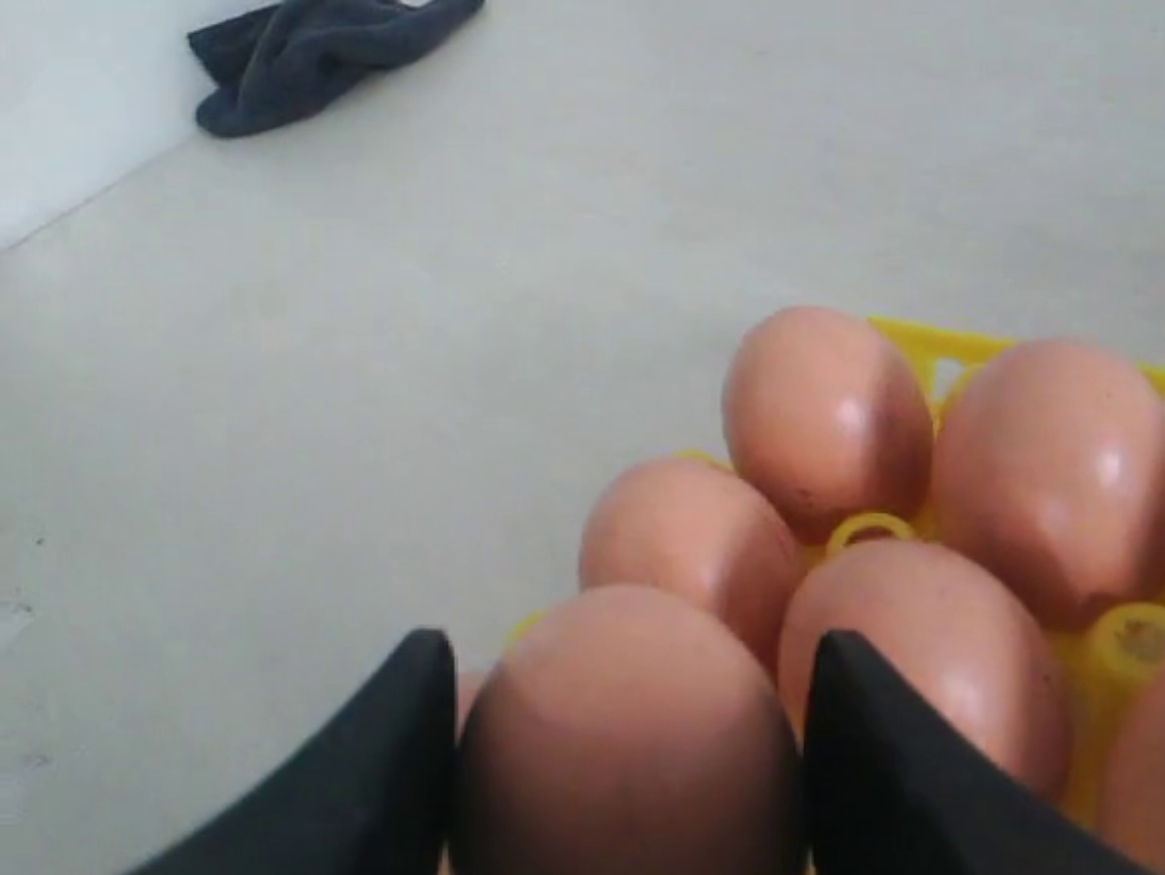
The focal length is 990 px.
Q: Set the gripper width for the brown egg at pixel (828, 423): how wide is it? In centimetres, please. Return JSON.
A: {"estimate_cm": 4.0}
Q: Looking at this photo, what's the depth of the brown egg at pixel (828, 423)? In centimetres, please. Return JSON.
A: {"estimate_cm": 18.9}
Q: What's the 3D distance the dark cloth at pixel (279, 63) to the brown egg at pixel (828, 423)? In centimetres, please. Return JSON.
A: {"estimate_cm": 54.9}
